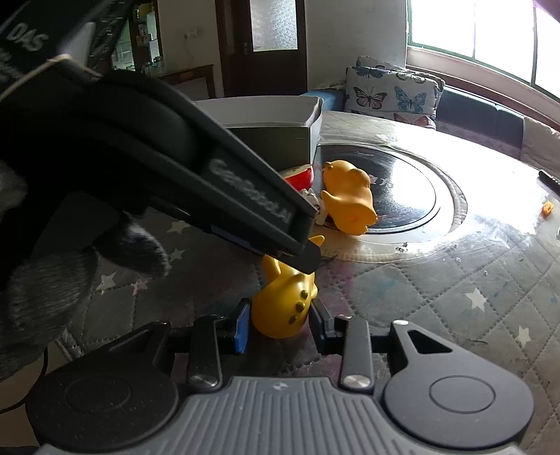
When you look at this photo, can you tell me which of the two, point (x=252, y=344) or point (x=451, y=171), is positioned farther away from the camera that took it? Point (x=451, y=171)
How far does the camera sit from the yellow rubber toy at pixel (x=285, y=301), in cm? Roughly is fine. Approximately 13 centimeters
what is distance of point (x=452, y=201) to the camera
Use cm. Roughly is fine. Approximately 28 centimeters
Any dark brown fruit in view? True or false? False
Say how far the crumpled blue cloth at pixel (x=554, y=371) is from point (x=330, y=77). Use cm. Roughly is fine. No crumpled blue cloth in this image
